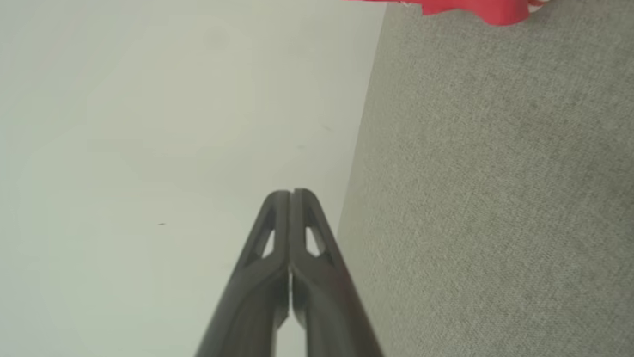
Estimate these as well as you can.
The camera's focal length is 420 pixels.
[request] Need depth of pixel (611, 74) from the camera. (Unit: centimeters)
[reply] 16.7
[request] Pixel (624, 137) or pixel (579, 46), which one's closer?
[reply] pixel (624, 137)
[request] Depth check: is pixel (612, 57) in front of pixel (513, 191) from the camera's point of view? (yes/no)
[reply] Yes
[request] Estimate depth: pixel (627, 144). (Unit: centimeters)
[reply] 15.7
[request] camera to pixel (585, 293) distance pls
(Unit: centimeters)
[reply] 16.7
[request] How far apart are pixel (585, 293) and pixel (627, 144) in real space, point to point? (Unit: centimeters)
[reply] 6.0
